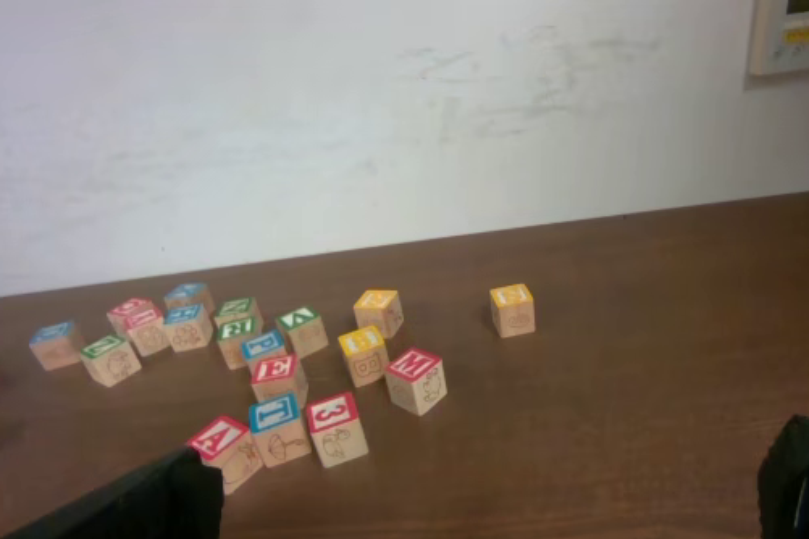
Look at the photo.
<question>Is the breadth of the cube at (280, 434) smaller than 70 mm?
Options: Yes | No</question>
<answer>Yes</answer>
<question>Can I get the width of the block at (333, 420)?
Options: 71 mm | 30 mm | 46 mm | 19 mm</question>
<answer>30 mm</answer>
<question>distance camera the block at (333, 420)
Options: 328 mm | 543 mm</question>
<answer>328 mm</answer>
